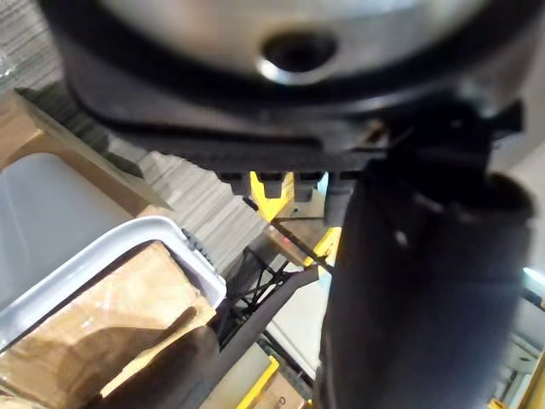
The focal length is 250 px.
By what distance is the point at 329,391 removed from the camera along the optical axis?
66mm

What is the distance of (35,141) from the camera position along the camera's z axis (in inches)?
17.49

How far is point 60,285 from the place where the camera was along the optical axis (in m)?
0.29

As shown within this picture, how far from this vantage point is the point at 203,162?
0.07 m

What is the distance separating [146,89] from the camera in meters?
0.04

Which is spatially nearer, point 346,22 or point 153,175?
point 346,22

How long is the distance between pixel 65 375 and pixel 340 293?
46.2cm

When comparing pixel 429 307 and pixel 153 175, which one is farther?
pixel 153 175

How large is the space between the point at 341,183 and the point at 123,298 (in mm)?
381

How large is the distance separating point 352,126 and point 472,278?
33 millimetres

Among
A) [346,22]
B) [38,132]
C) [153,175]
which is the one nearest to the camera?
[346,22]

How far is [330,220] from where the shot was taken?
0.12 metres

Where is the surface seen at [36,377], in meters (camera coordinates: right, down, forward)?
(-0.316, 0.203, 0.313)

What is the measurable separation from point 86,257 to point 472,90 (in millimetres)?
368

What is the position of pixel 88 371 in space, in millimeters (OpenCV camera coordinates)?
(-285, 222, 365)

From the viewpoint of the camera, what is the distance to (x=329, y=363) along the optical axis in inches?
2.60

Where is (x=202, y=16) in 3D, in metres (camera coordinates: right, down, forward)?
(-0.012, -0.030, 0.037)

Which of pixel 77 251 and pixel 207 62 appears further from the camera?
pixel 77 251

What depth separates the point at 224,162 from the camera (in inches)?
2.63

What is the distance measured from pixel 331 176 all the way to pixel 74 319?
38.9cm

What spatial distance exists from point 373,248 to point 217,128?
40mm

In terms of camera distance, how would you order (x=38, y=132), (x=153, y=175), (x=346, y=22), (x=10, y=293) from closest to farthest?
(x=346, y=22) → (x=10, y=293) → (x=38, y=132) → (x=153, y=175)

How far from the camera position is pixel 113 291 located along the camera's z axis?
34.2 cm
